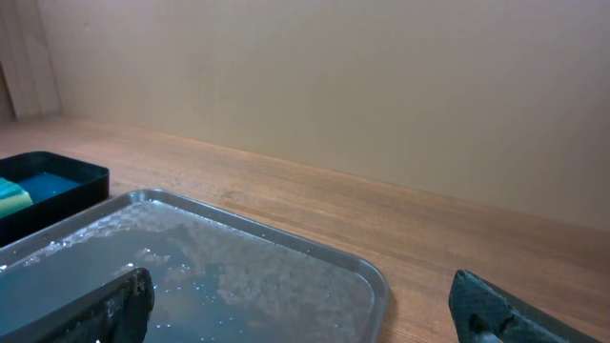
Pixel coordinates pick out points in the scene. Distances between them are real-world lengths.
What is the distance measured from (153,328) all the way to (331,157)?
0.448 meters

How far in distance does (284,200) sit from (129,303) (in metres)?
0.441

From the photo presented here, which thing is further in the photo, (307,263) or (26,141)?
(26,141)

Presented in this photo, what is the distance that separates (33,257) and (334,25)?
550mm

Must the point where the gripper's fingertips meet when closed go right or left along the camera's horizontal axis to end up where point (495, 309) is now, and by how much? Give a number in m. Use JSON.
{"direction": "right", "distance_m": 0.047}

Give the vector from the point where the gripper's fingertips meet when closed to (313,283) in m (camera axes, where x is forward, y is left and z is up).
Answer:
(0.255, -0.013, -0.094)

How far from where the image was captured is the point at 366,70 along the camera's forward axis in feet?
1.830

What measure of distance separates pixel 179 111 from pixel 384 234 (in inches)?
22.24

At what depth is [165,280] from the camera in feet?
1.100

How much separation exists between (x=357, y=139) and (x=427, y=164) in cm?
13.8

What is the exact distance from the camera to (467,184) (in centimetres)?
56.6

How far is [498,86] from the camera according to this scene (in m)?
0.494

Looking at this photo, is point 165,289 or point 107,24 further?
point 107,24

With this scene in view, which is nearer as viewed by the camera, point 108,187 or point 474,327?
point 474,327

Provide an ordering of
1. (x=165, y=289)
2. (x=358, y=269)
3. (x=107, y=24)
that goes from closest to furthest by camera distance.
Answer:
(x=165, y=289) → (x=358, y=269) → (x=107, y=24)

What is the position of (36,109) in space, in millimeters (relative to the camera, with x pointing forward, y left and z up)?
(846, 734, 169)

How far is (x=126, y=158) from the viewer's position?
625 mm

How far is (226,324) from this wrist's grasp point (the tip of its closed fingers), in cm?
23.7

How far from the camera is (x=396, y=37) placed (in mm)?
521

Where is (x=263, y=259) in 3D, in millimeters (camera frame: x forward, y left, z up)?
(380, 48, -110)

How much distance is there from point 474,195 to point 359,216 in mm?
239

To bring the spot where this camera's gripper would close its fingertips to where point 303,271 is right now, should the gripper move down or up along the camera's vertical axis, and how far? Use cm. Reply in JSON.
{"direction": "down", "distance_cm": 8.5}

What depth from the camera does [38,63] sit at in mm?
823

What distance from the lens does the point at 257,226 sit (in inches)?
16.80

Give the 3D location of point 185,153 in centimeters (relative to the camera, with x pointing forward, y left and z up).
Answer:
(67.1, 25.4, 3.6)

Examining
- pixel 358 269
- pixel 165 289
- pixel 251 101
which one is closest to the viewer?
pixel 165 289

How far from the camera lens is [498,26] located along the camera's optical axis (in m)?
0.466
